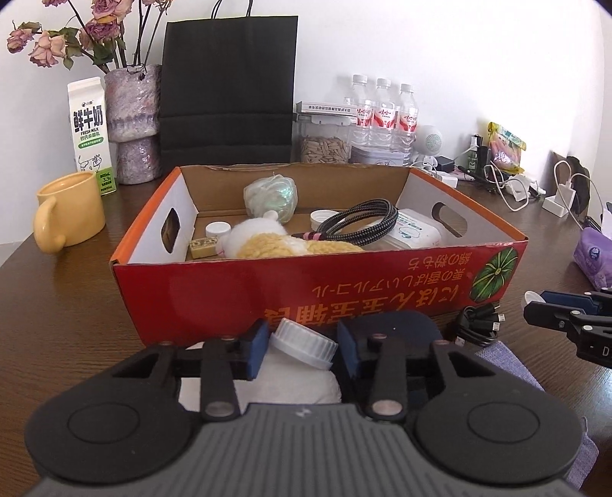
> Nearer to camera: the yellow mug at <69, 214>, or the purple cloth at <509, 363>? Return JSON.
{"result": "purple cloth"}
> Depth ordering question: the red cardboard box at <306, 283> in front of the white soft pouch at <290, 381> relative to the camera? Return JSON.
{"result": false}
> delta depth the surface at <220, 146> vs the white screw cap at <302, 345> in cm? Return JSON.
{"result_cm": 35.4}
> Estimate the camera's range to the surface at <358, 262>. (Unit: cm) Return JSON.
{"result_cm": 16.6}
> is the surface at <297, 369> closer than 25 cm to the camera
Return JSON.
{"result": true}
